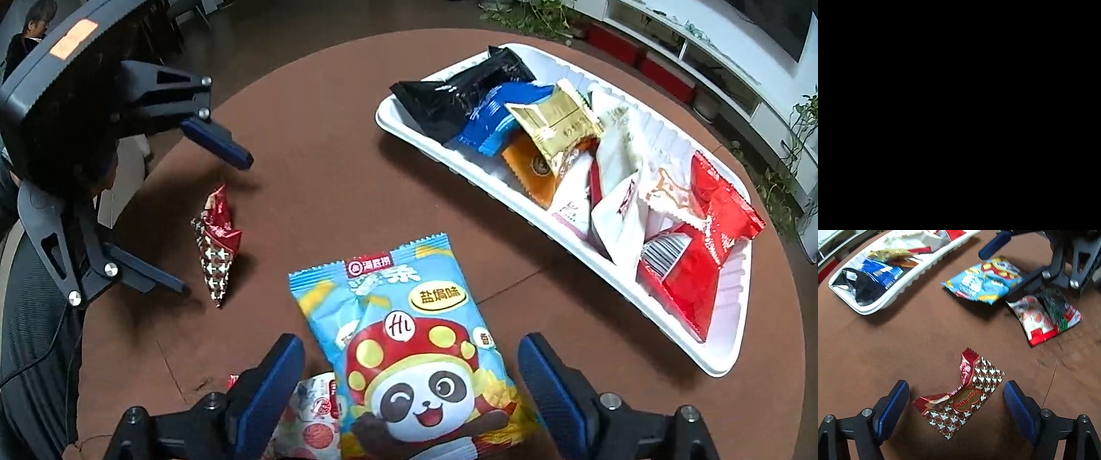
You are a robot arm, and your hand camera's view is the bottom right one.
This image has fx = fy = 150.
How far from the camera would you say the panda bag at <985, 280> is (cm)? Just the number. 17.8
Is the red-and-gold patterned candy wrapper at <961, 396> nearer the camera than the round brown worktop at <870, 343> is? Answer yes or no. Yes
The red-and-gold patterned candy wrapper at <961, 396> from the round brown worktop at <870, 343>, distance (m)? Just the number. 0.136
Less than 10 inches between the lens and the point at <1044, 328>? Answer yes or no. Yes
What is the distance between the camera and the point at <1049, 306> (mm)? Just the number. 176
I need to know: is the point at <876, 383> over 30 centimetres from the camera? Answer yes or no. No
